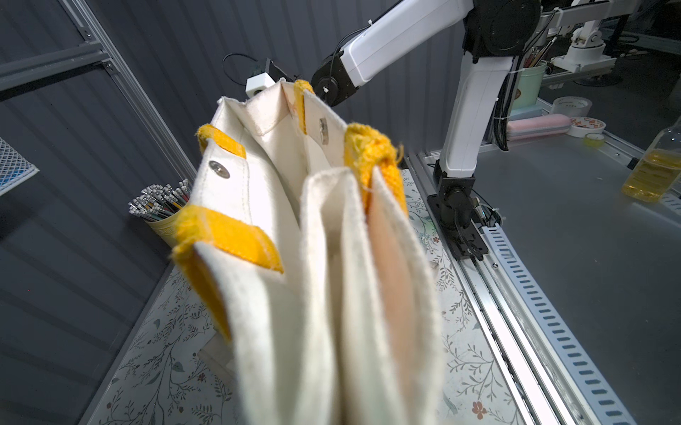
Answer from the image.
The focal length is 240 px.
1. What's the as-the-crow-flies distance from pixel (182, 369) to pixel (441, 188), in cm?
60.4
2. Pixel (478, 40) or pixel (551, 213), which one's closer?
pixel (478, 40)
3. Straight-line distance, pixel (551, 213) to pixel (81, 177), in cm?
103.1
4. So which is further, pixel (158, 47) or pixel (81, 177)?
pixel (158, 47)
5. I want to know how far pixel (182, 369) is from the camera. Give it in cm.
45.2
